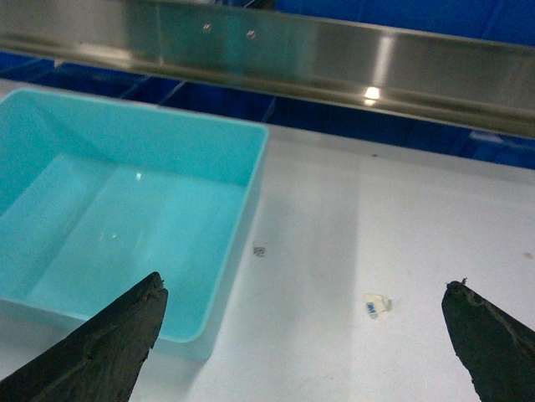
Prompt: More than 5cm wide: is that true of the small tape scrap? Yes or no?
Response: no

